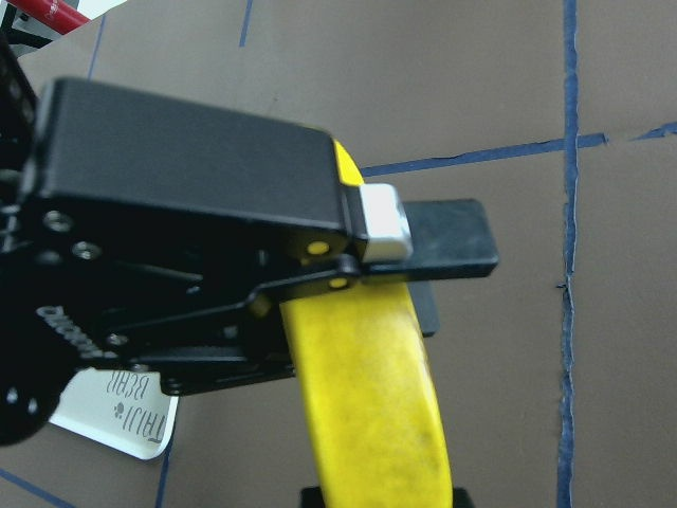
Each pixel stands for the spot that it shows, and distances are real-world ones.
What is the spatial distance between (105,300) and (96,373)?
23.98 inches

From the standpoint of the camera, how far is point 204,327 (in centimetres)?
12.5

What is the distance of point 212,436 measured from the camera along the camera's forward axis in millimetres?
503

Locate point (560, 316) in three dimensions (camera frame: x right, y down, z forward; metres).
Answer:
(0.157, 0.046, 0.348)

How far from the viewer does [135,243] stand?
3.86 inches

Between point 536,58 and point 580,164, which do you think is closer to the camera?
point 580,164

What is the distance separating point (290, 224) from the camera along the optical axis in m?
0.100

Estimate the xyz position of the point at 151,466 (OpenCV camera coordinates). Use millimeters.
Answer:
(-207, 236, 539)

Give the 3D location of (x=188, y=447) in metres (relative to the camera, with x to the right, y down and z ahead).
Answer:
(-0.160, 0.206, 0.518)

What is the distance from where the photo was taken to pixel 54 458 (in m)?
0.645

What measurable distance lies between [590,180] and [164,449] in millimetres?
495

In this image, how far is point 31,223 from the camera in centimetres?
9.0

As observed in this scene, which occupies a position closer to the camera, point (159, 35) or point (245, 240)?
point (245, 240)

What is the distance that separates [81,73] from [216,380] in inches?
37.00

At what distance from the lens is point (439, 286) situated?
0.405 m

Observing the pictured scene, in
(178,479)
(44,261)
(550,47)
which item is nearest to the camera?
(44,261)

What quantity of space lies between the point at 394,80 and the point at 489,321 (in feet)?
0.841

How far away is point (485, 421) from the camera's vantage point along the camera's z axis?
14.12 inches

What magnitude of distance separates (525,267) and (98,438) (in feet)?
1.756

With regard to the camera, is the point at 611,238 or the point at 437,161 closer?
the point at 611,238

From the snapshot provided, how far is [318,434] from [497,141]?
353 millimetres

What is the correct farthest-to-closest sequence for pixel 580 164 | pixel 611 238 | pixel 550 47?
pixel 550 47, pixel 580 164, pixel 611 238

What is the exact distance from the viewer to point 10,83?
10.1 centimetres
